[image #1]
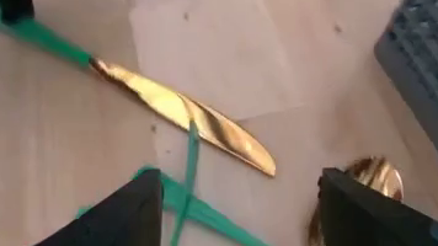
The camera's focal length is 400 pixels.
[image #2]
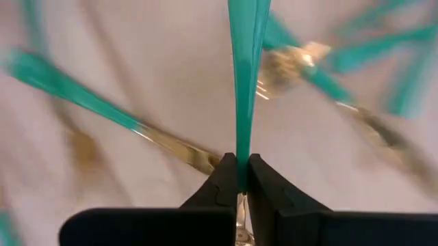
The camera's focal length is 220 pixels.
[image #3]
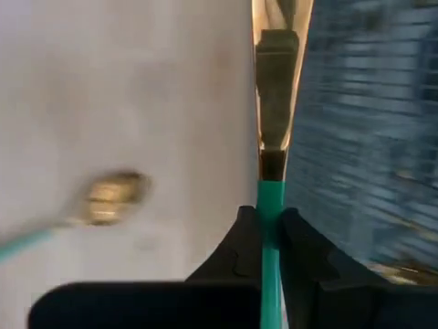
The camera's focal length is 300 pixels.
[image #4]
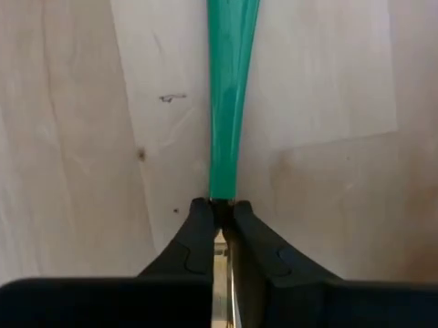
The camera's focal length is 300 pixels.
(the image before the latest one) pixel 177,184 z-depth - 265 mm
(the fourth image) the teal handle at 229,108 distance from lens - 95 mm
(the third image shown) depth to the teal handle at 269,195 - 90 mm
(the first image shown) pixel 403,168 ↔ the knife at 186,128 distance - 127 mm
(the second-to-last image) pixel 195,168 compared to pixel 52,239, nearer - Pixel 52,239
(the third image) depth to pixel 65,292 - 35 mm
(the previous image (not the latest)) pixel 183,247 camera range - 287 mm
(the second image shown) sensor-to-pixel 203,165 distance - 183 mm
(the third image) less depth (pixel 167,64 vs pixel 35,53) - Pixel 35,53
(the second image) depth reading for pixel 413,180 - 191 mm
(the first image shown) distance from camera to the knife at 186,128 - 232 mm
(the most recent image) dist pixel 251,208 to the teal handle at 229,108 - 35 mm
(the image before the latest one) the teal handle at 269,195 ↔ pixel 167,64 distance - 175 mm
